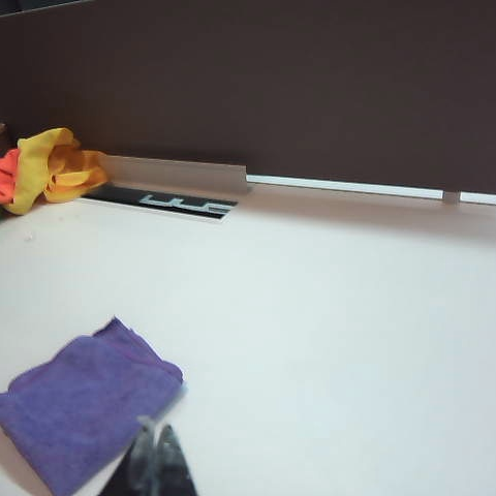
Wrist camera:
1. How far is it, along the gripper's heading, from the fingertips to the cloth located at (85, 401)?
25.8 cm
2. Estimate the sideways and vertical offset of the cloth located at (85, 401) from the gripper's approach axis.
left by 11.5 cm, down by 29.9 cm
